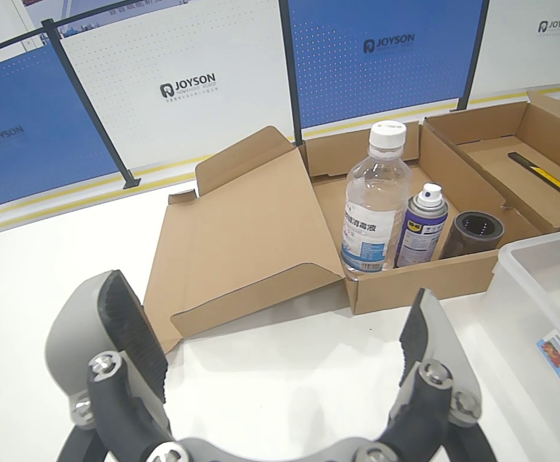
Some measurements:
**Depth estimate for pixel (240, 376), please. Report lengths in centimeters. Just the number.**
28.7

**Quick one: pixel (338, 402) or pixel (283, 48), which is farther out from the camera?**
pixel (283, 48)

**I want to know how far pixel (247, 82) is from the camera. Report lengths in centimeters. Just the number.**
225.6

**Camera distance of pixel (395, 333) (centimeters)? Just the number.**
30.4

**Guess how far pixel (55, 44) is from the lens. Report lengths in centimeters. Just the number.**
188.8

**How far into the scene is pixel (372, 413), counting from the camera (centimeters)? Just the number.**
24.5

